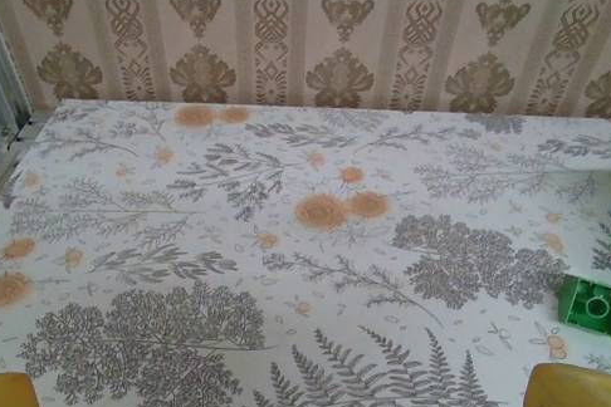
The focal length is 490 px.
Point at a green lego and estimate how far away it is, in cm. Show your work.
Position in the image: (594, 303)
Edge pixels: (584, 328), (598, 282)
Size in the image = sqrt((598 - 584)**2 + (328 - 282)**2) = 48 px
Real size ~ 3.1 cm
Depth = focal length * real size / size in the image = 490 * 3.1 / 48 = 31.6 cm
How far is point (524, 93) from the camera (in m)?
0.498
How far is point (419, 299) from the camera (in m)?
0.338
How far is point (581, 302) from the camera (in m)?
0.324
